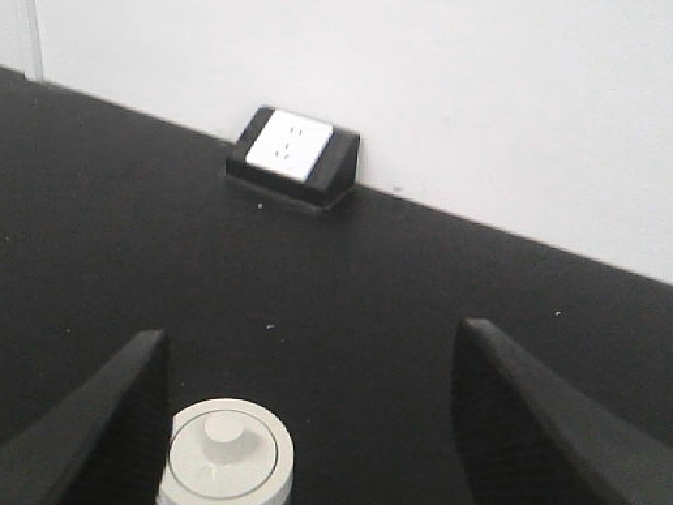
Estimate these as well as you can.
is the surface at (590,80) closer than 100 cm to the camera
yes
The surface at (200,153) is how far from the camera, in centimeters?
86.5 cm
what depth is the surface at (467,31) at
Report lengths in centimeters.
68.6 cm
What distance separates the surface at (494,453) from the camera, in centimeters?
10.5 cm
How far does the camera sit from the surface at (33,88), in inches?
39.1 in
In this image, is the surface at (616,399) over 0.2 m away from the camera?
yes
